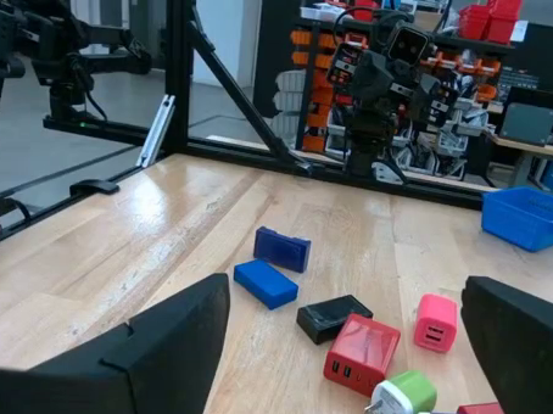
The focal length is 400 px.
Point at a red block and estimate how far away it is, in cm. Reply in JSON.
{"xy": [486, 413], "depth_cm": 25.9}
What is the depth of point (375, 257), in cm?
49.6
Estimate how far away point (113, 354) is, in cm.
6.1
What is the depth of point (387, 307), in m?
0.399
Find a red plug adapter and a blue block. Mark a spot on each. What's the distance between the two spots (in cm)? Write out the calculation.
Red plug adapter: at (364, 346), depth ~ 29.9 cm
Blue block: at (256, 274), depth ~ 39.0 cm
Offset across the image ~ 10.3 cm
Depth offset = 39.0 - 29.9 = 9.1 cm
Distance = sqrt(offset across the image**2 + depth offset**2) = sqrt(10.3**2 + 9.1**2) = 13.7 cm
